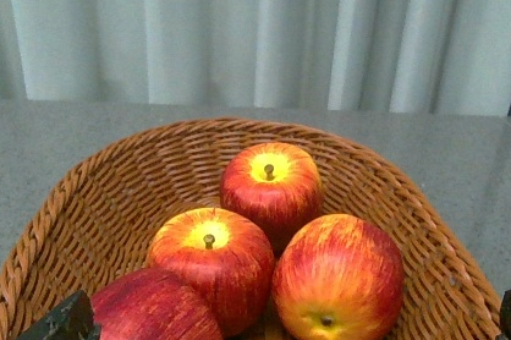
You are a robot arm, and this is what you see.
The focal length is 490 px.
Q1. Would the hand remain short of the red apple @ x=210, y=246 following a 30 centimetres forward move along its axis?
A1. Nope.

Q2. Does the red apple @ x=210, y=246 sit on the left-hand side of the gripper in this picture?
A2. Yep.

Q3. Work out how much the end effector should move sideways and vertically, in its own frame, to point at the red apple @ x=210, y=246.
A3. 2.6 centimetres to the left, then 7.9 centimetres down.

